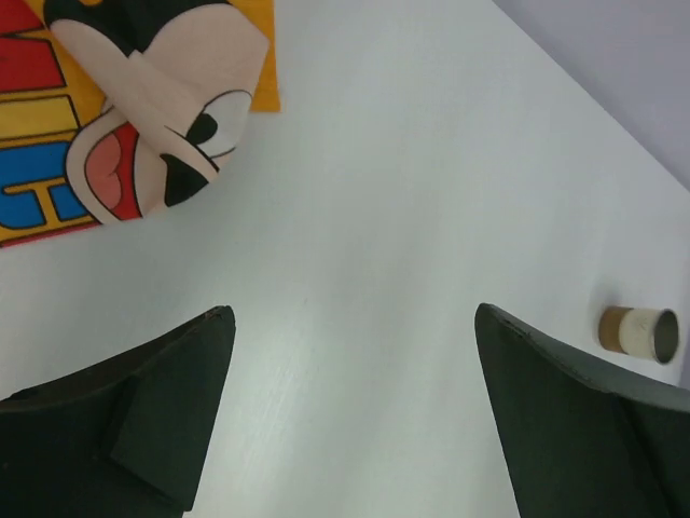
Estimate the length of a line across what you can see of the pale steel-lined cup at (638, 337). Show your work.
True size ≈ 6.6 cm
Opposite edges: (637, 356), (640, 309)
Size in pixels = √((640 - 637)² + (356 - 309)²) = 47 px
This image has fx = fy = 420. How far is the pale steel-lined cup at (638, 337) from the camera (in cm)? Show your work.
Depth = focal length × true size / size in pixels = 420 × 6.6 / 47 = 59.0 cm
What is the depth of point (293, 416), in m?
0.402
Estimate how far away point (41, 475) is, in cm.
6.1
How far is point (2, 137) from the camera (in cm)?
29.0
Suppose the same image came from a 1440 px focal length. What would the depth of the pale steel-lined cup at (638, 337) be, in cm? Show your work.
Depth = focal length × true size / size in pixels = 1440 × 6.6 / 47 = 202.2 cm
